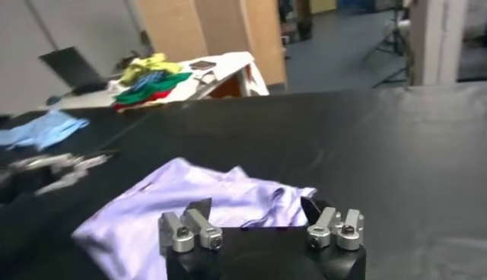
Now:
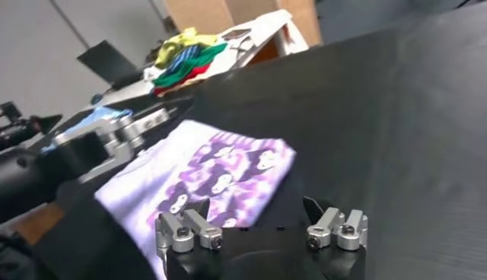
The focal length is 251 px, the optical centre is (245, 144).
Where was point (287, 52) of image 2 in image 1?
[247, 89]
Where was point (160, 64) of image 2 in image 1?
[125, 81]
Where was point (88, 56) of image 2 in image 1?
[53, 58]
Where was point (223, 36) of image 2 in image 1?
[190, 65]
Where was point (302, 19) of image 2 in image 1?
[270, 57]
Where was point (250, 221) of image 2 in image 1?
hidden
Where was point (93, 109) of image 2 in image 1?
[46, 111]
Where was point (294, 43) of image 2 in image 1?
[254, 82]
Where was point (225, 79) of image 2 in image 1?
[181, 108]
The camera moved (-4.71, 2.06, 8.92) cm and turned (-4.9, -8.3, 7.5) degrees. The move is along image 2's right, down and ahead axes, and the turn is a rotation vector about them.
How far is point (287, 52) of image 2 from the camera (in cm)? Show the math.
Match in image 1: (247, 89)
Lens distortion: small
Without the rotation = (247, 89) rotated by (4.9, 8.3, -7.5) degrees = (275, 63)
Shift in x = 275 - 287 = -12 px
Pixels from centre = 275 - 245 = 30 px
Depth = (focal length * move right - pixels from centre * move ahead) / shift = (251 * (-4.71) - 30 * 8.92) / (-12) = (-1182.21 - 267.6) / (-12) = -1449.81 / (-12) = 120.8 cm
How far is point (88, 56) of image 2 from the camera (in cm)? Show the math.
Match in image 1: (53, 58)
Lens distortion: small
Without the rotation = (53, 58) rotated by (4.9, 8.3, -7.5) degrees = (91, 65)
Shift in y = 65 - 56 = 9 px, too small to triangulate
Estimated depth: about 135.8 cm
